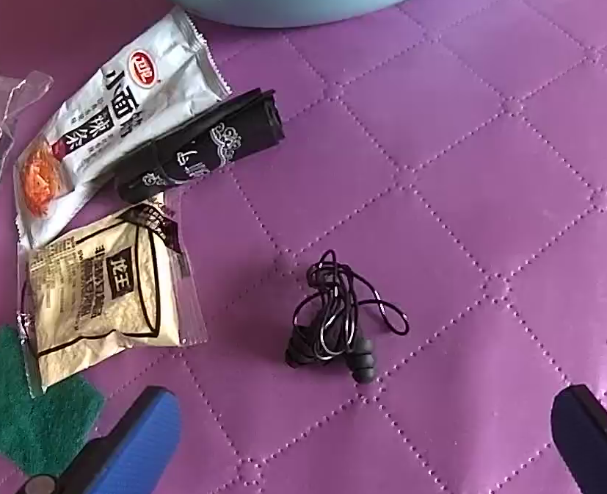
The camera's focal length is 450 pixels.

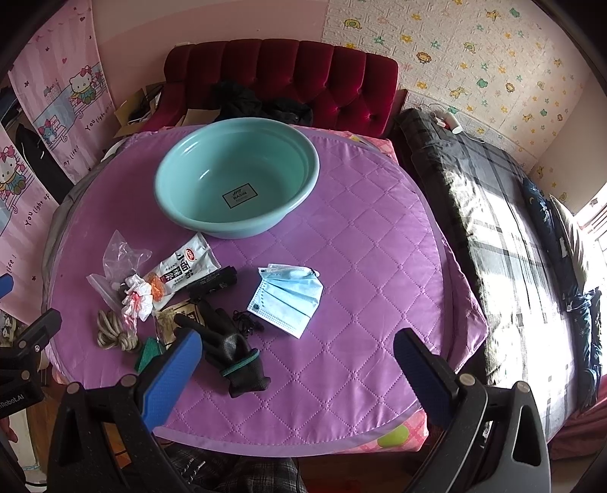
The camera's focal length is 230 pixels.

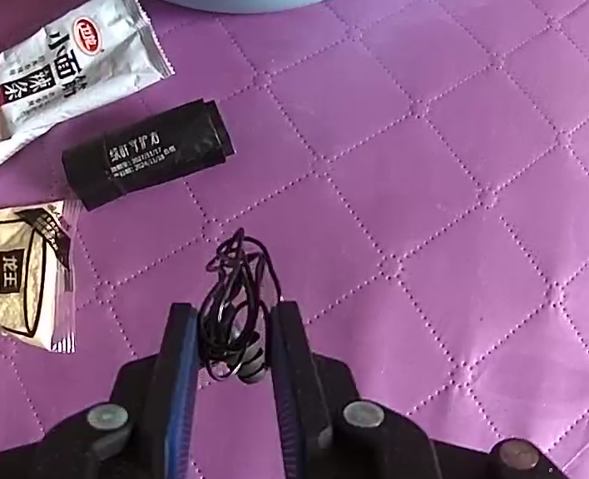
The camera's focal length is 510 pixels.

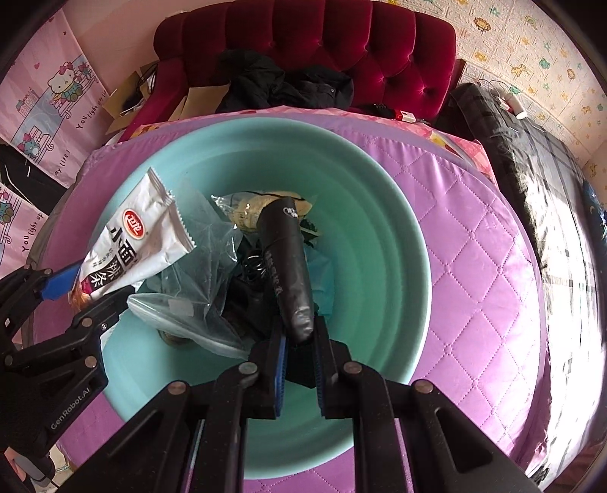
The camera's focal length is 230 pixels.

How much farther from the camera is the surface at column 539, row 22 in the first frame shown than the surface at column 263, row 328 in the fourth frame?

1.5 inches

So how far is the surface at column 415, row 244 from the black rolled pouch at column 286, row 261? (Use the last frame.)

approximately 3.2 inches

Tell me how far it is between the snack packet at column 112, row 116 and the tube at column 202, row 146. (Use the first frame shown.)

approximately 2.5 inches

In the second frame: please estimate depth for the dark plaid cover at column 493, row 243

approximately 28.6 inches

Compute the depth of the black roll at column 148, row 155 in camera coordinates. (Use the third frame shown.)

approximately 8.8 inches

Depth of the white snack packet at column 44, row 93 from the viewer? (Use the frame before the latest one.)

approximately 9.2 inches

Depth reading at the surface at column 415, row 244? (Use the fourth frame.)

approximately 5.2 inches

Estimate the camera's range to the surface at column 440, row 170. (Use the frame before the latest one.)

approximately 9.6 inches

